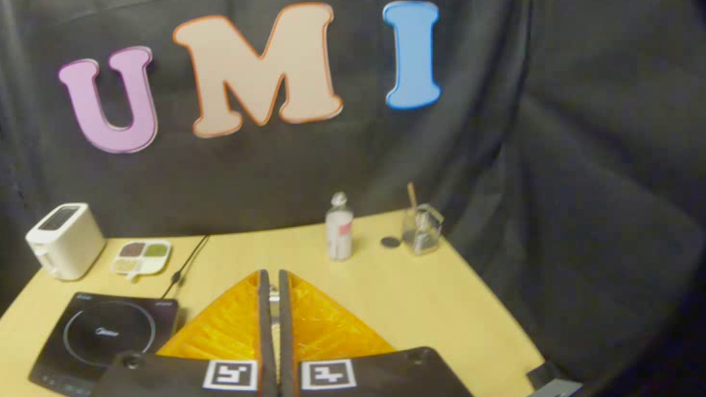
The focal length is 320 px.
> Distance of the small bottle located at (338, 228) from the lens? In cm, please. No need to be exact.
70 cm
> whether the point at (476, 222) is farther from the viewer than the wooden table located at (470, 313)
Yes
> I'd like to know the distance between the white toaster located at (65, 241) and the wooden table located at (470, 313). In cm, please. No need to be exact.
91 cm
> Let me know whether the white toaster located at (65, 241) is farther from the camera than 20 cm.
Yes
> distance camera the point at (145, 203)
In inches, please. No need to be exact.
28 in
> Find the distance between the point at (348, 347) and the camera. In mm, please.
93 mm
